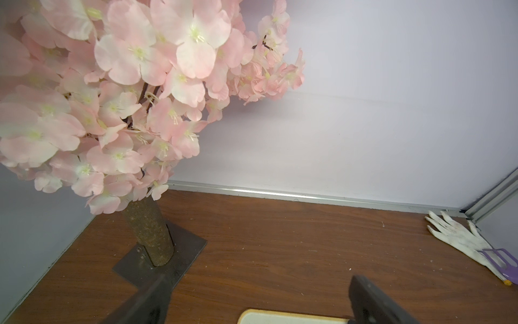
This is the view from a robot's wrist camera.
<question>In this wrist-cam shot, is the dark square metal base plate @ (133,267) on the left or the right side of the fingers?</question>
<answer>Left.</answer>
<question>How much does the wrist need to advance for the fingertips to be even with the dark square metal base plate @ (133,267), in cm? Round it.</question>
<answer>19 cm.</answer>
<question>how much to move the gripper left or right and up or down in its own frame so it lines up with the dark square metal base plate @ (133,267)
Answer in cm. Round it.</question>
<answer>26 cm to the left, then 25 cm down.</answer>
